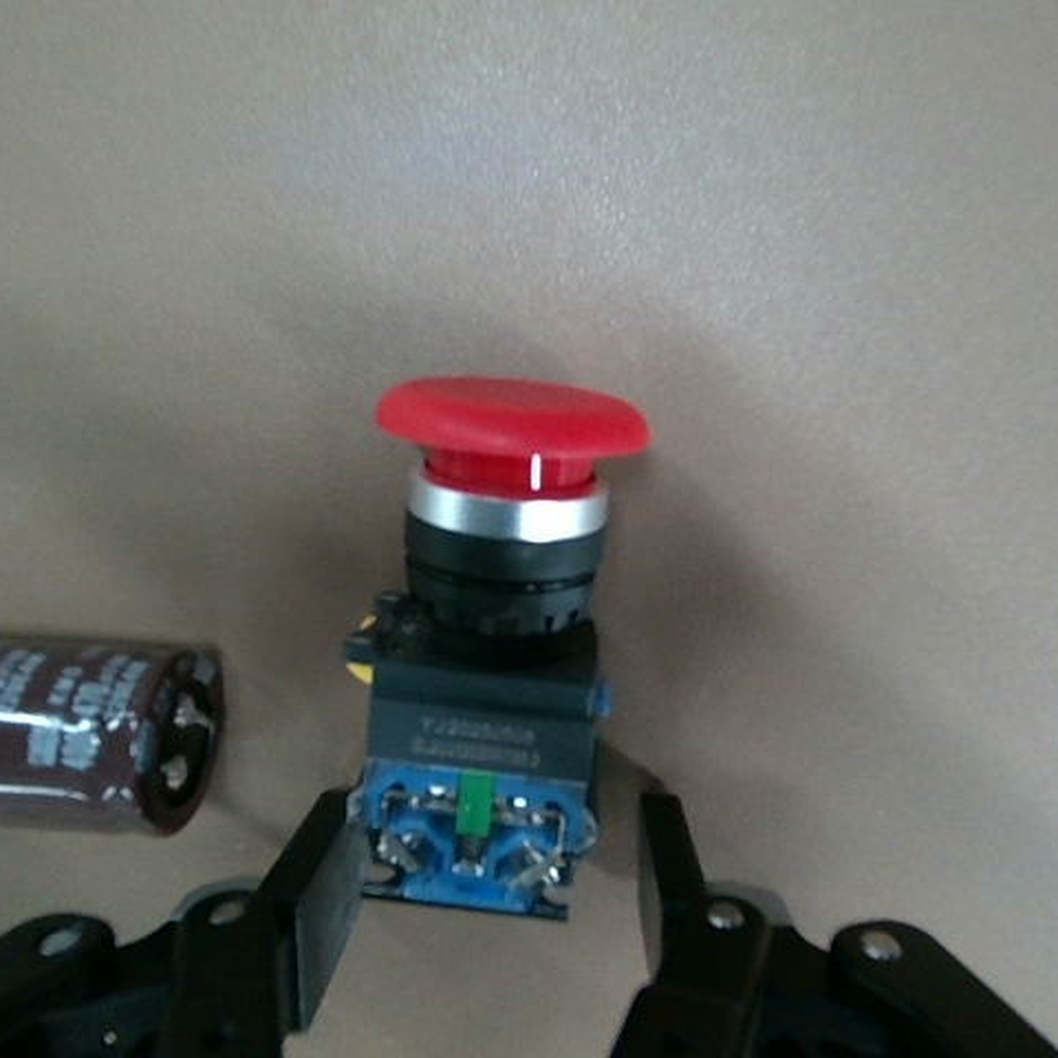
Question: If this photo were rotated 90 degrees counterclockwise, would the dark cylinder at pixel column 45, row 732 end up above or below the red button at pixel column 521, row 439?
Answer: below

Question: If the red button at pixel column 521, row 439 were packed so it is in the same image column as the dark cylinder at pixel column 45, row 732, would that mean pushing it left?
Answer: yes

